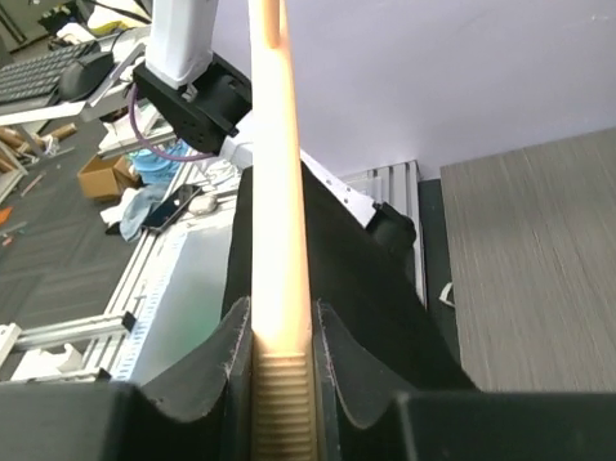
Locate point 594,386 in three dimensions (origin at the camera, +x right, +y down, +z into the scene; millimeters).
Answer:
(300, 164, 524)

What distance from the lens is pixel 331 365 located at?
9.0 cm

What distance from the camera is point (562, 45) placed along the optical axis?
0.74 metres

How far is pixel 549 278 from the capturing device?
2.101ft

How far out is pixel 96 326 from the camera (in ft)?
2.92

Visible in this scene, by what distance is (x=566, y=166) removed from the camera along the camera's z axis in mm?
770

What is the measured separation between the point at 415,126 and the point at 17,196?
421.0 centimetres

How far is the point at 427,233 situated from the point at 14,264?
3260mm

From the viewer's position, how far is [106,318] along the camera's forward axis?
0.89 meters

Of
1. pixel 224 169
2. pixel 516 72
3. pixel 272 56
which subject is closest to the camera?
pixel 272 56

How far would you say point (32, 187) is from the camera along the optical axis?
13.664 feet

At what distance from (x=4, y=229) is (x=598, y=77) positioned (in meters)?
4.07

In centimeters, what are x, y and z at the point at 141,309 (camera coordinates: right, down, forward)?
(-30.4, 14.4, 90.7)

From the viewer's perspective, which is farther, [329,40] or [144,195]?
[144,195]

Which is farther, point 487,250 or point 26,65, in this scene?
point 26,65

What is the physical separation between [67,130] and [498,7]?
15.608ft

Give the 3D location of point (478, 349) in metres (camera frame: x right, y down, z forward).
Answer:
(0.205, 0.144, 0.606)

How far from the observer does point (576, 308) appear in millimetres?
597

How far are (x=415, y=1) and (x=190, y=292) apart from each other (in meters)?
0.59

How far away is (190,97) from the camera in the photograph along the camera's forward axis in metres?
0.58

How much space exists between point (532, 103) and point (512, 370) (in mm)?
445

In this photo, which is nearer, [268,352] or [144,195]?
[268,352]

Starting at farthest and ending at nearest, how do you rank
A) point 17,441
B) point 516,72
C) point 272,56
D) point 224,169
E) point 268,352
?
1. point 224,169
2. point 516,72
3. point 272,56
4. point 268,352
5. point 17,441
